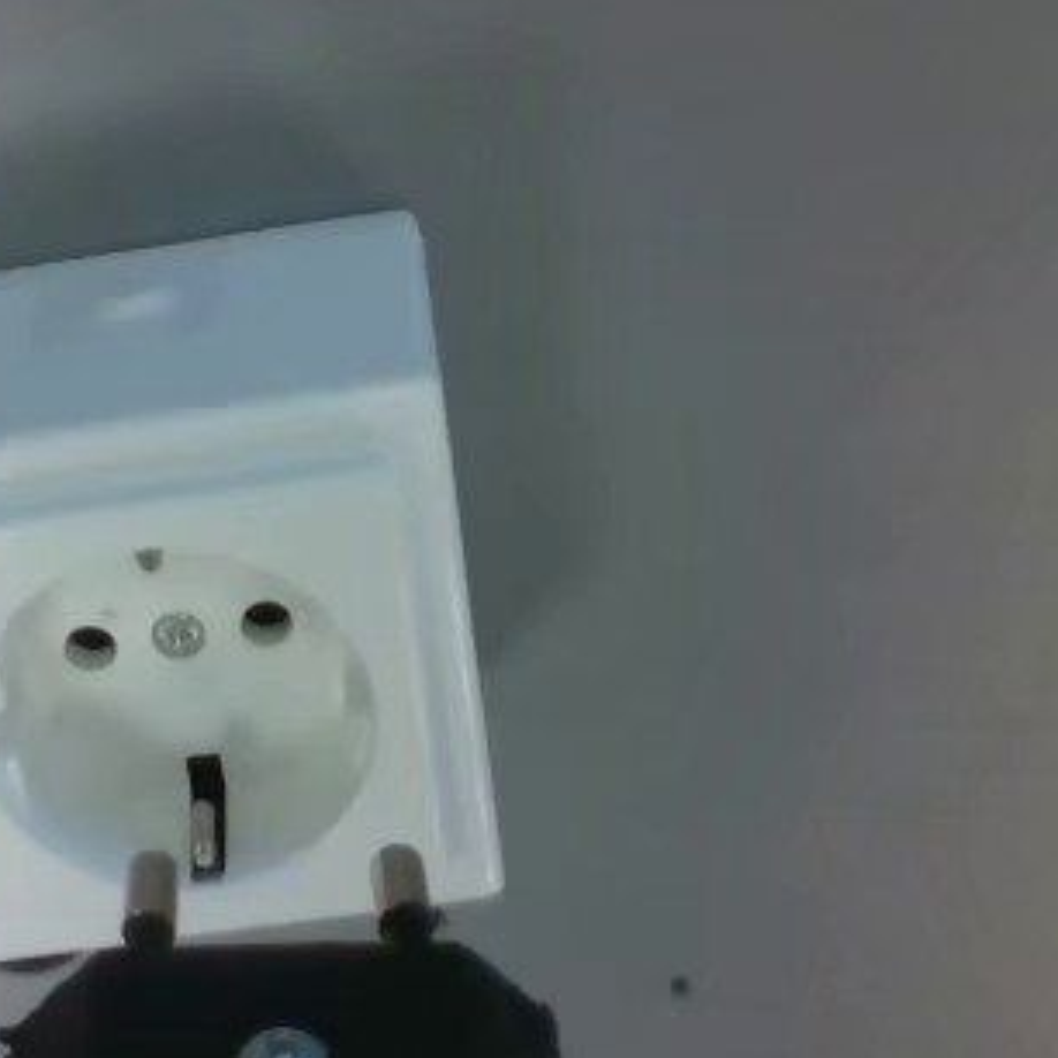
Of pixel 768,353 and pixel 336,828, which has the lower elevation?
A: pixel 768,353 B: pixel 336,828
A: pixel 768,353
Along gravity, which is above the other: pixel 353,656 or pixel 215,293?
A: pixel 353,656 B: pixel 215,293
A: pixel 353,656
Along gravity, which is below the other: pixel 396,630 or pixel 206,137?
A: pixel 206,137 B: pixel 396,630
A: pixel 206,137
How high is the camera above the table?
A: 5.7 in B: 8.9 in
B: 8.9 in
